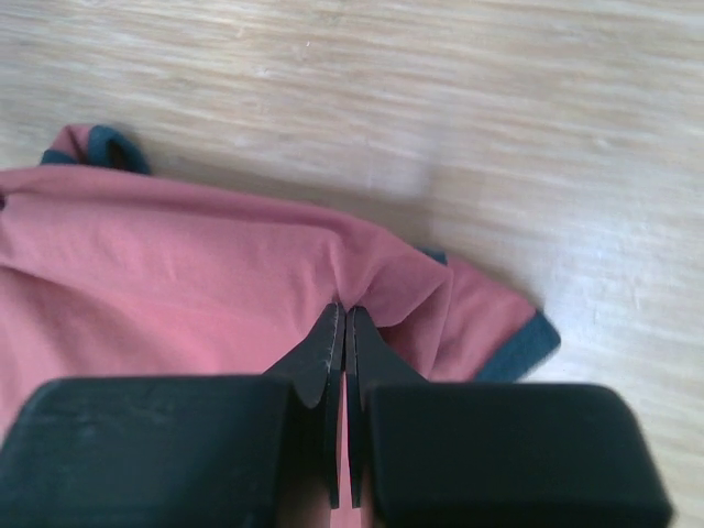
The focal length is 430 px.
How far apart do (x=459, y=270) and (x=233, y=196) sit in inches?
4.14

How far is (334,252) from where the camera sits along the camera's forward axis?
0.16m

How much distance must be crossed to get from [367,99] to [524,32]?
0.07 meters

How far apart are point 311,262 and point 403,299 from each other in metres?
0.04

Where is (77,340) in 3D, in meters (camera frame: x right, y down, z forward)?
(-0.145, 0.040, 0.224)

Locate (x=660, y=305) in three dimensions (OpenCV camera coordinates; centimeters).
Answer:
(13.4, 1.8, 18.5)

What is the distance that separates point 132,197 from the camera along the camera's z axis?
7.74 inches

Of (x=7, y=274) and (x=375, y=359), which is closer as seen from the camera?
(x=375, y=359)

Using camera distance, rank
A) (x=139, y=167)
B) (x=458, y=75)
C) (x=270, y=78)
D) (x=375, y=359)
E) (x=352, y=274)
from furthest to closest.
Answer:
(x=139, y=167)
(x=270, y=78)
(x=458, y=75)
(x=352, y=274)
(x=375, y=359)

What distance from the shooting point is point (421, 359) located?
0.18 metres

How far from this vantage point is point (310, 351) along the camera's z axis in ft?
0.33

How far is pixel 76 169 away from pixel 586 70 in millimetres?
228

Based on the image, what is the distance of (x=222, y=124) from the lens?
222mm

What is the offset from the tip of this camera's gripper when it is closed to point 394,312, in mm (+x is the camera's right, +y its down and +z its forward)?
(18, 0, 12)

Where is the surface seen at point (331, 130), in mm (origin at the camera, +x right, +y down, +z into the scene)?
(-11, -64, 207)

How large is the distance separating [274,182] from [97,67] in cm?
12.0

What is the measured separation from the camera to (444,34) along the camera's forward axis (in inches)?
7.23

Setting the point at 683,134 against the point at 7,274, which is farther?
the point at 7,274

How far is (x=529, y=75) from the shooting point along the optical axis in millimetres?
178

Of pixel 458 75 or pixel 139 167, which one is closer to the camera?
pixel 458 75

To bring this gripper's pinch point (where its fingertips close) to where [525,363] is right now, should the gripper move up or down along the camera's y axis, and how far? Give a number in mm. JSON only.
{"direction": "down", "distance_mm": 24}

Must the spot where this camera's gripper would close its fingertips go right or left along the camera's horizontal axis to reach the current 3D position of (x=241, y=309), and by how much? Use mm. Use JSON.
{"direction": "left", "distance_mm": 45}

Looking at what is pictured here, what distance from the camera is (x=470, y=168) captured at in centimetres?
19.4

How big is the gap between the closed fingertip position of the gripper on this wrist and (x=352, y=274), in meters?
0.02

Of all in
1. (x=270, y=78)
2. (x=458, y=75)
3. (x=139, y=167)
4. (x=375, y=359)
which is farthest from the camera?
(x=139, y=167)

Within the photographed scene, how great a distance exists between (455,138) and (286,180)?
86 mm

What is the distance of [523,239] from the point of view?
0.20 m
